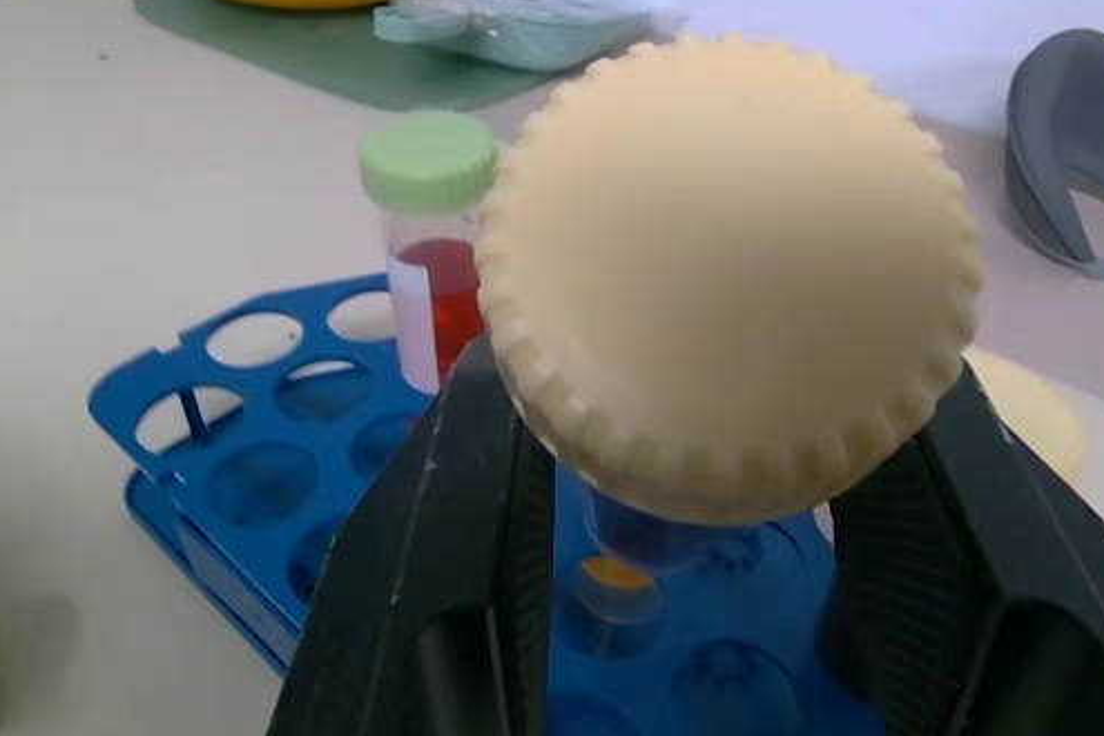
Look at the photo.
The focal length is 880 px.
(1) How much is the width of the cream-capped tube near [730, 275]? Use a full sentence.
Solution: To fit around the cream-capped tube near [730, 275], the fingers should spread 3.7 centimeters.
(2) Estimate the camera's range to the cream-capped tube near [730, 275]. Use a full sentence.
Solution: From the lens, the cream-capped tube near [730, 275] is about 6.3 centimeters away.
